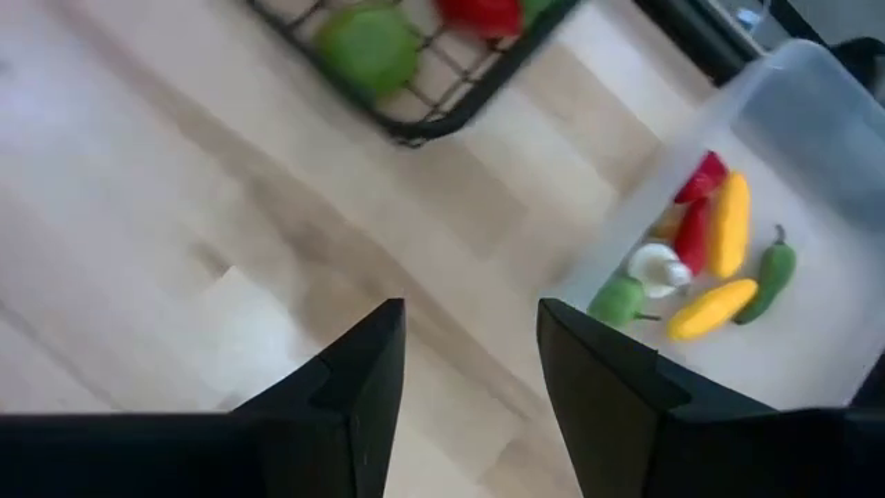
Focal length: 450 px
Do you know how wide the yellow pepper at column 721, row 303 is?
0.019 m
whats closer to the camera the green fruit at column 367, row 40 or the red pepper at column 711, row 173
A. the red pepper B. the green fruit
B
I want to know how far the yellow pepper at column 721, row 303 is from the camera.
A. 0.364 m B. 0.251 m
B
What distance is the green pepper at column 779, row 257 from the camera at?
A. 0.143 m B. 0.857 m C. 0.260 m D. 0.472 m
C
